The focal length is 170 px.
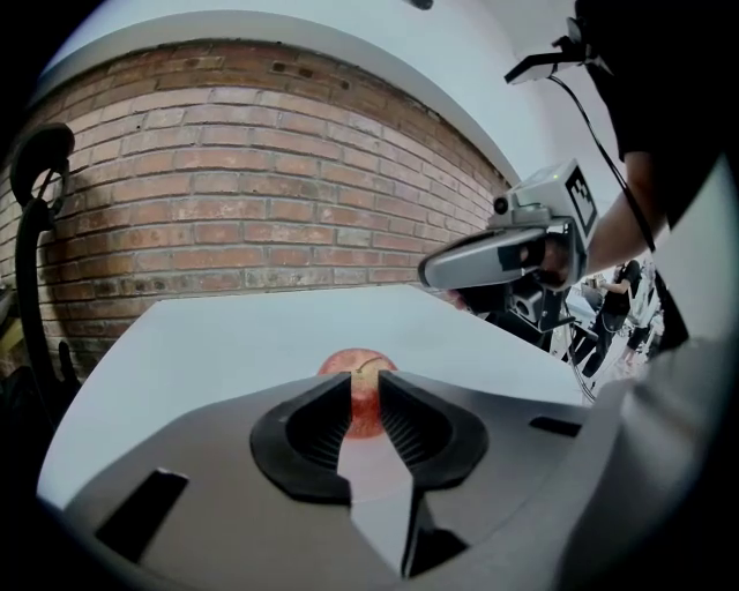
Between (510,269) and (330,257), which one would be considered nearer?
(510,269)

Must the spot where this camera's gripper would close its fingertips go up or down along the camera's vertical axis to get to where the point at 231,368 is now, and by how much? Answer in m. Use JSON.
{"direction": "down", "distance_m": 0.046}

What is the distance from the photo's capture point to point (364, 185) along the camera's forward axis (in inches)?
17.92

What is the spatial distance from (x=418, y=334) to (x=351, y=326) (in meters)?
0.13

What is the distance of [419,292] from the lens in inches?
23.03

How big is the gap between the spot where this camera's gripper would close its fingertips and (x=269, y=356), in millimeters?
195

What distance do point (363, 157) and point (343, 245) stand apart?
0.26 meters

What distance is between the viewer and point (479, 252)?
0.11 metres

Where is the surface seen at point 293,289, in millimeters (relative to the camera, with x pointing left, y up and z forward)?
(206, 11, 455)

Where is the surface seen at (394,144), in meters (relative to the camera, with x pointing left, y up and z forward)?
(-0.080, 0.471, 0.450)

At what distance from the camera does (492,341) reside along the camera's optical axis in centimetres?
32.3

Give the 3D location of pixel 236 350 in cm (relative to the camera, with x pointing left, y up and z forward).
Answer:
(19.9, -8.6, 21.7)

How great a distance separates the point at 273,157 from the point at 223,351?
0.42 meters

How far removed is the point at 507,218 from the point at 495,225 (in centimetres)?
1.6

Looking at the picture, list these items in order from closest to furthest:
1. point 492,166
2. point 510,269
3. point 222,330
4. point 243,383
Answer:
point 510,269
point 243,383
point 222,330
point 492,166

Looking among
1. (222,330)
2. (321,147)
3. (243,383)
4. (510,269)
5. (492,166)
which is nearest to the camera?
(510,269)

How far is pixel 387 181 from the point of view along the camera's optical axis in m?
0.49

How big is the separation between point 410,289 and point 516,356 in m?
0.39

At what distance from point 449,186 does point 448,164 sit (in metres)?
0.09

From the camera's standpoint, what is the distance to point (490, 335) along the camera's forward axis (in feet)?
1.13

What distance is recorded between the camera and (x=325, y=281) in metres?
0.50

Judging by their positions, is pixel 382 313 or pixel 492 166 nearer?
pixel 382 313

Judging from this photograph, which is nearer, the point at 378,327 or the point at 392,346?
the point at 392,346

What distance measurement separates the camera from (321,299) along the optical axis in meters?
0.44

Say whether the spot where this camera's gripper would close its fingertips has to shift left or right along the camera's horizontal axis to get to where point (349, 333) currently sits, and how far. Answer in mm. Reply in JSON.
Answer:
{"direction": "left", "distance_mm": 44}

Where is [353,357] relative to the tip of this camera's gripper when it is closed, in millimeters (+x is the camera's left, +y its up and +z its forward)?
(21, 0, 29)

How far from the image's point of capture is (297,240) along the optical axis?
0.42m
